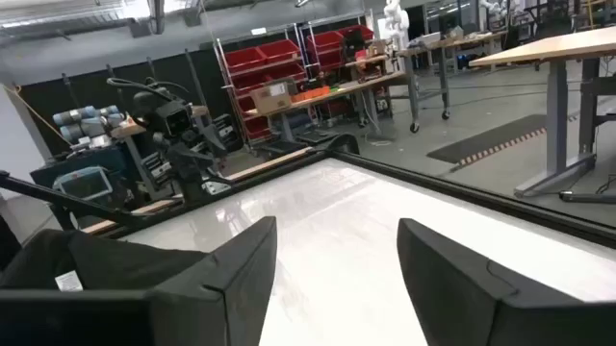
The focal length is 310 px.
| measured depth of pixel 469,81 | 4.9 m. |
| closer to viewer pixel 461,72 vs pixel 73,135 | Pixel 73,135. |
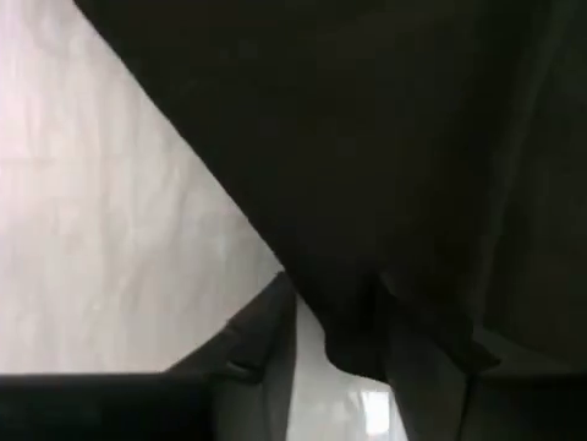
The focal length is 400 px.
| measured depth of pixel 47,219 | 0.1 m. |
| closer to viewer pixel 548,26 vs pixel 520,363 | Pixel 520,363. |
